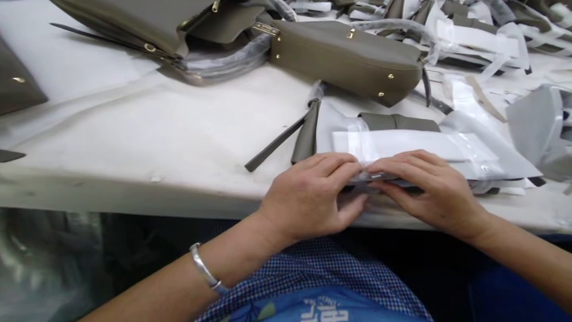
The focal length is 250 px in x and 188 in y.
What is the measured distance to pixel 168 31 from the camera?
34.4cm

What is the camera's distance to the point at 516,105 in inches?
19.25

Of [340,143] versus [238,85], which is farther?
[238,85]

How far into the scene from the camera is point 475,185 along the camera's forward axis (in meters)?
0.340

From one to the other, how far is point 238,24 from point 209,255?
1.475 feet

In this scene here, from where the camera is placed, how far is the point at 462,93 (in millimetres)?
476

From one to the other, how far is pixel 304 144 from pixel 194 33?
1.123 feet

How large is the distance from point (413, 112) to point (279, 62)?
11.58 inches

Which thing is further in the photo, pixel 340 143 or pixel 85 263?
pixel 85 263

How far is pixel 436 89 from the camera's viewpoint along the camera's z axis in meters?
0.510

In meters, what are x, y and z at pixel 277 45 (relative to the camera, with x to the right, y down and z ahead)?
(-0.018, -0.286, 0.429)

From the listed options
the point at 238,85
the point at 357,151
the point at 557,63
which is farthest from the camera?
the point at 557,63

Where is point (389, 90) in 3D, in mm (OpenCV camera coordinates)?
(167, -148, 373)

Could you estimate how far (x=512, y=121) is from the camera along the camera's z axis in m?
0.472

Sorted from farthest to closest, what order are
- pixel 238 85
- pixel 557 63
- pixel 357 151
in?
pixel 557 63
pixel 238 85
pixel 357 151

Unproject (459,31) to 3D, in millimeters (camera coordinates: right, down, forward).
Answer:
(411, -397, 485)

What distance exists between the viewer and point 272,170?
37.1 cm

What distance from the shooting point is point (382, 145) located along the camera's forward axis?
1.134ft

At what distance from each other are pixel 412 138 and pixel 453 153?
0.060m

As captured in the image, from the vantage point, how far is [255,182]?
0.360 meters

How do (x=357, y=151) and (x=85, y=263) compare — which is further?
(x=85, y=263)

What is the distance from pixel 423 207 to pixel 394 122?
170 mm

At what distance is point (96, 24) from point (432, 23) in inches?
25.17
